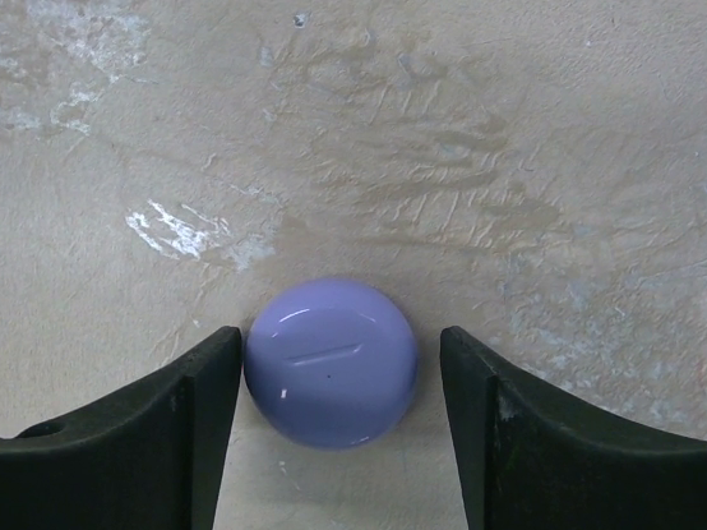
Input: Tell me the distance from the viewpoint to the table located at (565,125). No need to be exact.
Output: 15 cm
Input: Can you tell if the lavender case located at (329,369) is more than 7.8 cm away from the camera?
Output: yes
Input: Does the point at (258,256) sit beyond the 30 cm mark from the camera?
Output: no
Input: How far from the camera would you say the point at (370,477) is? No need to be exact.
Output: 16 cm
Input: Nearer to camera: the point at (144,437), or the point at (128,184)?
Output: the point at (144,437)
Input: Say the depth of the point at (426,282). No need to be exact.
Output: 15 cm
